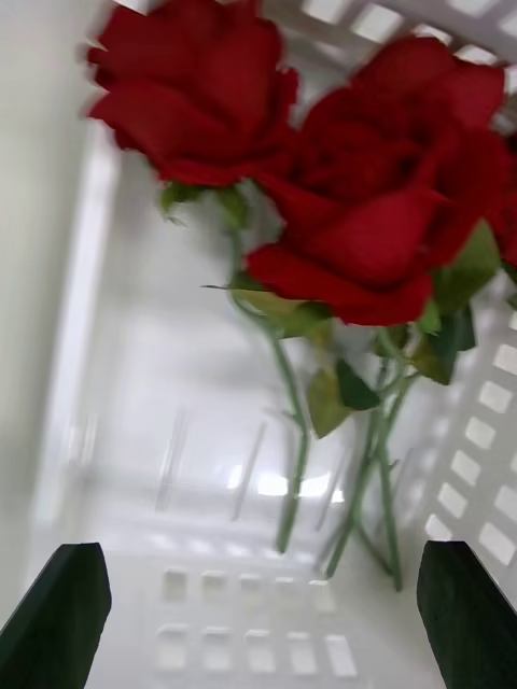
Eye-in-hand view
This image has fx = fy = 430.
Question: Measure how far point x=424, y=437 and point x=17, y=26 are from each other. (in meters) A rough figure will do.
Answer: 0.33 m

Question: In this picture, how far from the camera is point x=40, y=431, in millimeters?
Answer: 251 mm

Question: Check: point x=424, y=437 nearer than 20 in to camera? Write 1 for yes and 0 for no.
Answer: 1

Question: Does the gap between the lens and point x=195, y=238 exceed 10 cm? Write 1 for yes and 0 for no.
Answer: 1

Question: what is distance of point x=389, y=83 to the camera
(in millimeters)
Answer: 175 mm

